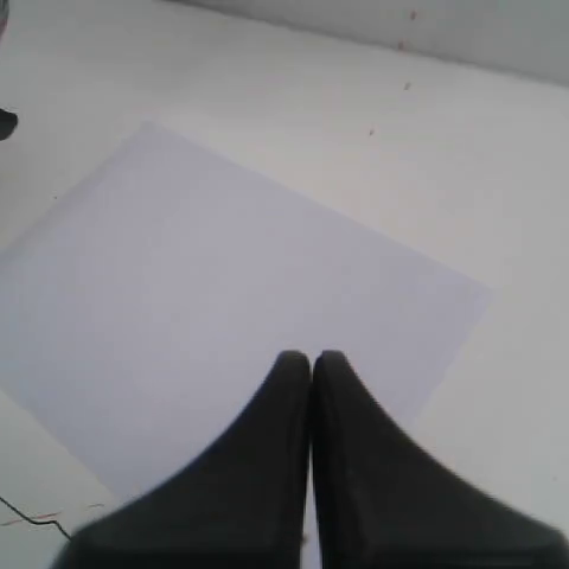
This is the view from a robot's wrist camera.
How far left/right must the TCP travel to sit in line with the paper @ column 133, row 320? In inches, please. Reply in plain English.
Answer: To be in line with the paper, the fingertips should slide 4.2 inches to the left.
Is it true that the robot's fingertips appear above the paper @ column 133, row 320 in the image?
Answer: No.
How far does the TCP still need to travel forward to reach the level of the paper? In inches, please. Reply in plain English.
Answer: Looking down the gripper's axis, the fingertips are behind the paper by 9.3 inches.
